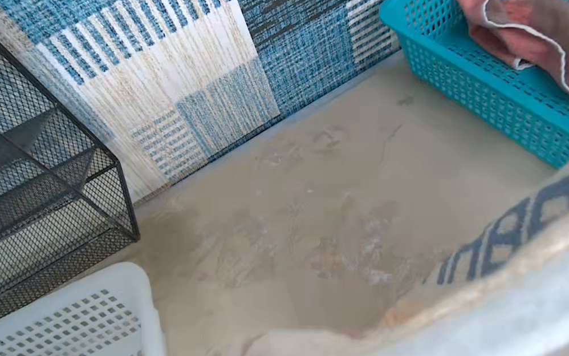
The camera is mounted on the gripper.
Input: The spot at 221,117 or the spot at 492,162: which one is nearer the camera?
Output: spot at 492,162
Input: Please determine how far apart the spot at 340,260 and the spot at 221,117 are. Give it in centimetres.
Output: 25
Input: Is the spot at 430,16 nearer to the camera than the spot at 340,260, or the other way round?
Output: spot at 340,260
